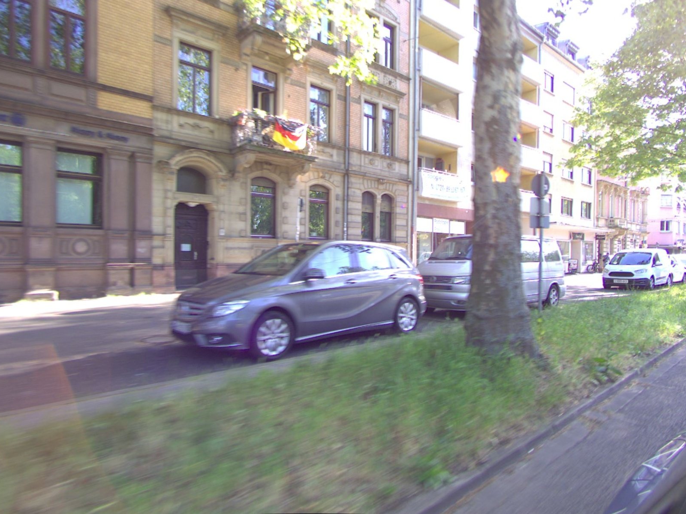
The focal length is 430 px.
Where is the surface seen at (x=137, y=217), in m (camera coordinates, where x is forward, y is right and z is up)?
(11.82, -5.90, 1.08)

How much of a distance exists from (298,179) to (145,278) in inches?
256

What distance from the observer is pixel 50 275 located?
10.4 m

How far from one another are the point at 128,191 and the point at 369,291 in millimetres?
8631

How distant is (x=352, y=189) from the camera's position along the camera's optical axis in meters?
17.4

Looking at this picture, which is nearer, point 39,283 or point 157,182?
point 39,283

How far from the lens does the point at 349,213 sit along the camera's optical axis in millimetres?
17383

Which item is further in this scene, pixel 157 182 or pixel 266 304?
pixel 157 182

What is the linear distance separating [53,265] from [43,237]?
74 cm

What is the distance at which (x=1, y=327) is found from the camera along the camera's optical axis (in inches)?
280

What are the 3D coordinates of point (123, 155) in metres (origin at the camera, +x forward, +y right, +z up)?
(11.54, -6.18, 2.74)

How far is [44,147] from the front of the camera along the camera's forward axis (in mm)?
10239

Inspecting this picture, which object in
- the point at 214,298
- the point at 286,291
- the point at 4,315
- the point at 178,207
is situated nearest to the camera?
the point at 214,298

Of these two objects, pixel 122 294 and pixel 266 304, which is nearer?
pixel 266 304

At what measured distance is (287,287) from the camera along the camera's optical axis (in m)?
5.52

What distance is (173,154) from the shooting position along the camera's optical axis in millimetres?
12172

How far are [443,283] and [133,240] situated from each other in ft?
28.3

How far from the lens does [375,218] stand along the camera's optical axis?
18658mm

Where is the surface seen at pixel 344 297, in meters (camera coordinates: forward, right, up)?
(6.14, 0.02, -0.57)

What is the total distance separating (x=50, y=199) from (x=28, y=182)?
602 mm

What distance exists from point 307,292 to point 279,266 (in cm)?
86

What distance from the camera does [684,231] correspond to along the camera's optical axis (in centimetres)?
5896

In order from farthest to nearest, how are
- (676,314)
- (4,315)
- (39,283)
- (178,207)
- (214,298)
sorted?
(178,207)
(39,283)
(676,314)
(4,315)
(214,298)
